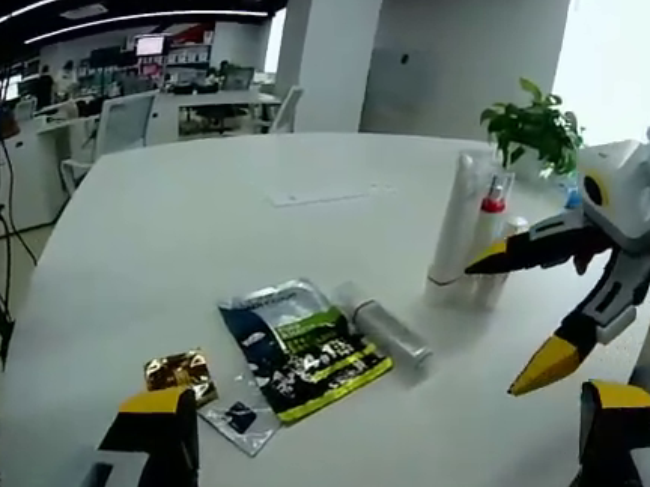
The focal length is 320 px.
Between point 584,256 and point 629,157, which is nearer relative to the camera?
point 629,157

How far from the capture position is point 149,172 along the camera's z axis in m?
0.700

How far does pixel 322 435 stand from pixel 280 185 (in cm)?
52.1

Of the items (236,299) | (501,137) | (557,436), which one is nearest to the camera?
(557,436)

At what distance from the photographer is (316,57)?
8.598 ft

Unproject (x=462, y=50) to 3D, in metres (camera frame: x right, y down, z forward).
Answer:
(1.243, -1.911, 2.488)

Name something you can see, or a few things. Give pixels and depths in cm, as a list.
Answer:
- red collar (492, 203): 31.8 cm
- silver tube (384, 323): 29.2 cm
- small gold sachet (179, 372): 25.5 cm
- tall white bottle (453, 232): 30.9 cm
- round white table (203, 229): 47.9 cm

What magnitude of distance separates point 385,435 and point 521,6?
3211 millimetres

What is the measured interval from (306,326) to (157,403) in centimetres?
23.7

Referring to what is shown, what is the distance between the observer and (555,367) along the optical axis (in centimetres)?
14.1

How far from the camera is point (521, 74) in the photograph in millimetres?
2057

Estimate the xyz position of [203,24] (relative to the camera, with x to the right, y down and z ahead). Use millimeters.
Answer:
(-2607, -4154, 4845)

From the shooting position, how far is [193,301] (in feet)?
1.119

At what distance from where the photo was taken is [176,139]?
2.112 m

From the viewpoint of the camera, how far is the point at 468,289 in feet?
1.230

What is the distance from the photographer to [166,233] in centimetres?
45.9

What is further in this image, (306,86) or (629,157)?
(306,86)

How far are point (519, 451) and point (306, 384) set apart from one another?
196 millimetres
